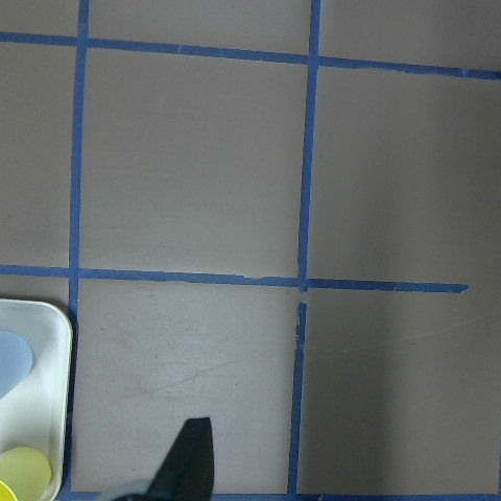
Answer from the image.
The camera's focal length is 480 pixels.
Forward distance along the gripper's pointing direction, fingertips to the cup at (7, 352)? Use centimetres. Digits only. 28.9
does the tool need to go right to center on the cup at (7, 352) No
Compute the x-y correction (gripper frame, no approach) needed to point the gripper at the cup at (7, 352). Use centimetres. left by 31.1, down by 7.1
